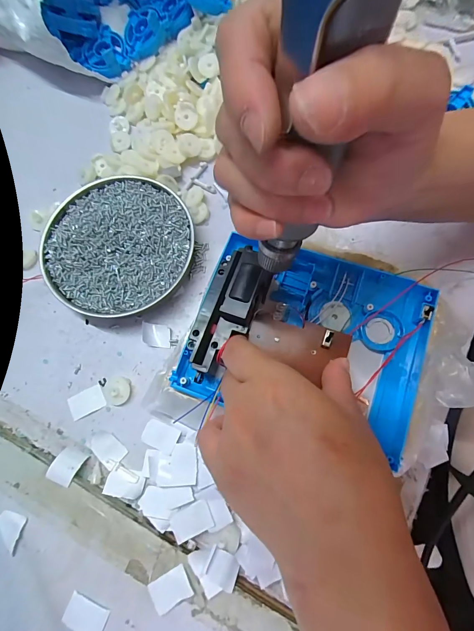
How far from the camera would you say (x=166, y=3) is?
1.134ft

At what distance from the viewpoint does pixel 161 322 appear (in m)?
0.28

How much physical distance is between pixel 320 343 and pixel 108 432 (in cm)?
18.7

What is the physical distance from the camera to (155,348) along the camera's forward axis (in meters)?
0.28

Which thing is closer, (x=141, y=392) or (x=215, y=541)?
(x=215, y=541)

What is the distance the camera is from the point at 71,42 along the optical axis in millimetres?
348

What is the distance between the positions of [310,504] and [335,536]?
0.01 m

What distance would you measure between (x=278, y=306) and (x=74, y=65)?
335 mm

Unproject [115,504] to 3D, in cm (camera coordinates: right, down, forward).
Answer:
(-9.2, 14.4, 24.1)

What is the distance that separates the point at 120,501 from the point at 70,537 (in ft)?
0.13

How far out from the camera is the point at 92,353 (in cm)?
28.2

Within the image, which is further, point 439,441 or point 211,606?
point 439,441

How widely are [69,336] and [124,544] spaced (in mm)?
172

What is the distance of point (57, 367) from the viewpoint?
0.916 feet

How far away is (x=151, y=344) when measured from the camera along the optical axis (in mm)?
279

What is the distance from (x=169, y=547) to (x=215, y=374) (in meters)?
0.13

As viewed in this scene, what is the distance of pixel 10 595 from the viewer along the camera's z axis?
228 mm

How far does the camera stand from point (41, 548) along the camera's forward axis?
23.4 centimetres

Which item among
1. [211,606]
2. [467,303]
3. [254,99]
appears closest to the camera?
[254,99]

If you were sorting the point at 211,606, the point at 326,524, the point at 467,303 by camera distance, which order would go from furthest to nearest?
1. the point at 467,303
2. the point at 211,606
3. the point at 326,524

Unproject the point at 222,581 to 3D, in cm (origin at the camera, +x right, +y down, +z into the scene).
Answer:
(-1.0, 18.2, 21.7)

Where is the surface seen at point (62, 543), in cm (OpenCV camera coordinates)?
(-12.8, 16.7, 23.3)

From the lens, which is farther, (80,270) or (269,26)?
(80,270)
